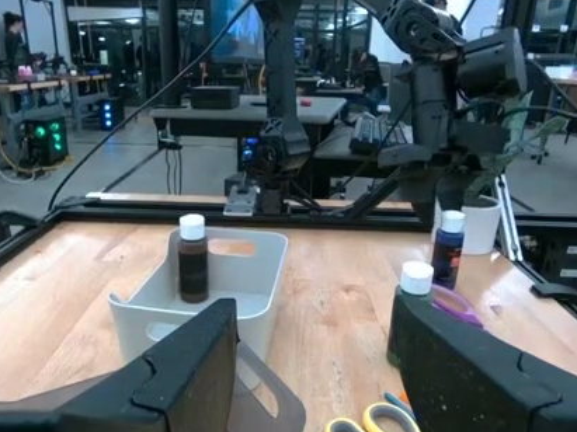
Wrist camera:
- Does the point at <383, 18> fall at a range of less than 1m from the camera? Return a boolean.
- True
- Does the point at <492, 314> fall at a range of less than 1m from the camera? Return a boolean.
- True
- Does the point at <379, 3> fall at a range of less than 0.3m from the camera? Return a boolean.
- False
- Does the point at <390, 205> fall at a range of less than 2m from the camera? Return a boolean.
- True
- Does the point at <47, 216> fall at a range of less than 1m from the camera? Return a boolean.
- True
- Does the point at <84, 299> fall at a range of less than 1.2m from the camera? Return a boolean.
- True
